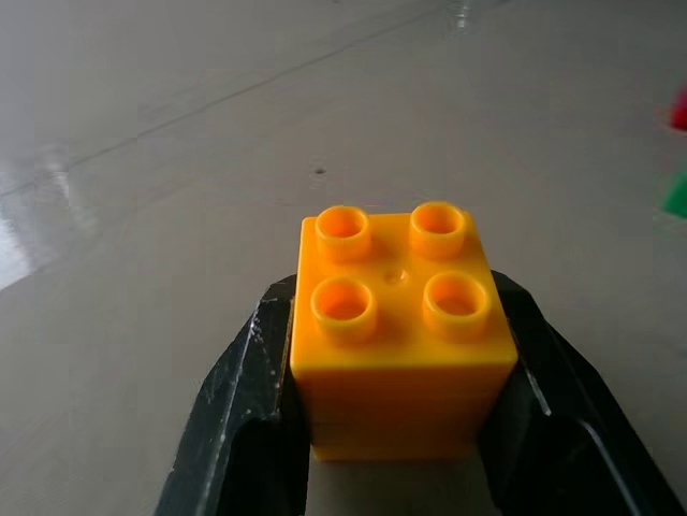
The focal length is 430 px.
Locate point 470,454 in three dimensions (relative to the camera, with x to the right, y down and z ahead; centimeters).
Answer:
(2.4, 3.7, 7.9)

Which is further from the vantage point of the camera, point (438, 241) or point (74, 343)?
point (74, 343)

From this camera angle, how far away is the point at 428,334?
64 mm

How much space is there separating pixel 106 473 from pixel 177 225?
7.7cm

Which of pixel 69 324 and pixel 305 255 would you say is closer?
pixel 305 255

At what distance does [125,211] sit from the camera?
143 mm

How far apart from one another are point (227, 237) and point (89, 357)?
5.1 centimetres

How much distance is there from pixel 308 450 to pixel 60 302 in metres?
0.09

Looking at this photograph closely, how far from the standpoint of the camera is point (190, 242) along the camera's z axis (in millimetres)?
132

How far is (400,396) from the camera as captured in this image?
0.218 feet

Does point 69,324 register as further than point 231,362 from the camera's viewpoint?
Yes

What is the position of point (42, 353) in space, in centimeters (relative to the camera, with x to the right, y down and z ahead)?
(-7.6, 2.4, 10.5)

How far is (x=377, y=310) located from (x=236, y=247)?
0.07 meters

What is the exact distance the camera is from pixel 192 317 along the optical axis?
0.11 meters

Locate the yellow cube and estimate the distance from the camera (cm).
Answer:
(400, 332), 6.4 cm

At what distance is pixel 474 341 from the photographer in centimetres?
6.4

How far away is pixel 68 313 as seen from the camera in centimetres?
11.4

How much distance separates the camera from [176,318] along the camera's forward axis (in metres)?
0.11
